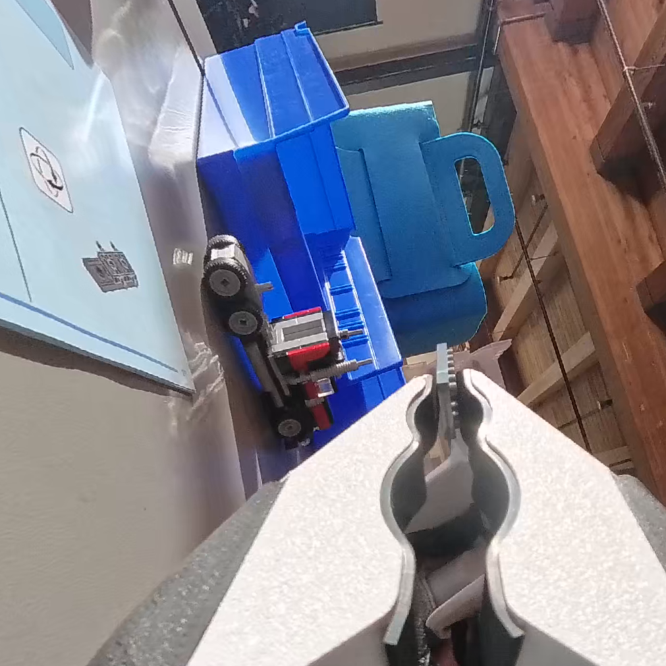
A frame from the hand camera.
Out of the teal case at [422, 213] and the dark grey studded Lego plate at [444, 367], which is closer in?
dark grey studded Lego plate
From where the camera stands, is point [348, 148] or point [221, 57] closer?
point [221, 57]
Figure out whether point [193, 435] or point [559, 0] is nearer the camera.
point [193, 435]
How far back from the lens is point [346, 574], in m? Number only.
0.074
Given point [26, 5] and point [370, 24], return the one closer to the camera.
point [26, 5]
